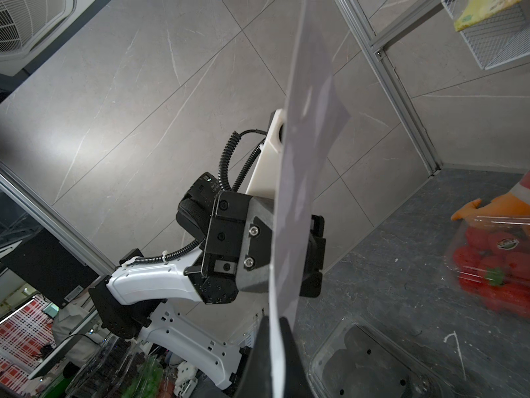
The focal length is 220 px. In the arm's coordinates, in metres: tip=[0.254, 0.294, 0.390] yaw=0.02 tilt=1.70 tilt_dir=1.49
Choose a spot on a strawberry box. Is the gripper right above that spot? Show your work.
Strawberry box: pixel (529, 269)
Going straight down, the gripper lands: below the picture
Error right in the picture ≈ 0.224 m
Error up in the picture ≈ 0.200 m
Picture right, in the arm's axes = (cos(yaw), sin(yaw)) = (cos(0.02), sin(0.02)) = (1.000, 0.020)
Picture up, in the arm's axes = (-sin(yaw), cos(yaw)) = (-0.020, 1.000)
Move = error right × picture right + error up × picture up = 0.224 × (1.000, 0.020) + 0.200 × (-0.020, 1.000) = (0.220, 0.204) m
Goal = tip + move = (0.254, 0.294) + (0.220, 0.204) = (0.474, 0.498) m
Distance to move = √(0.220² + 0.204²) = 0.300 m
Lined up (within 0.02 m)? 0.300 ≥ 0.02, so no
